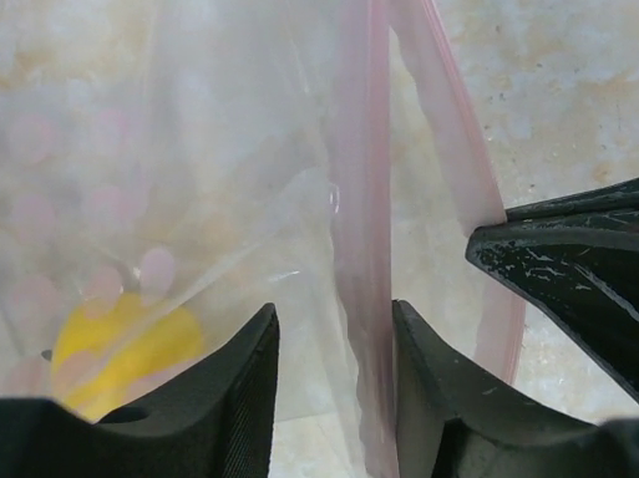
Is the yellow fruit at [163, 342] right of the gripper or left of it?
Left, judging by the image.

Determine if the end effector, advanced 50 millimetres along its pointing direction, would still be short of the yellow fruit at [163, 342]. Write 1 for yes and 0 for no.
1

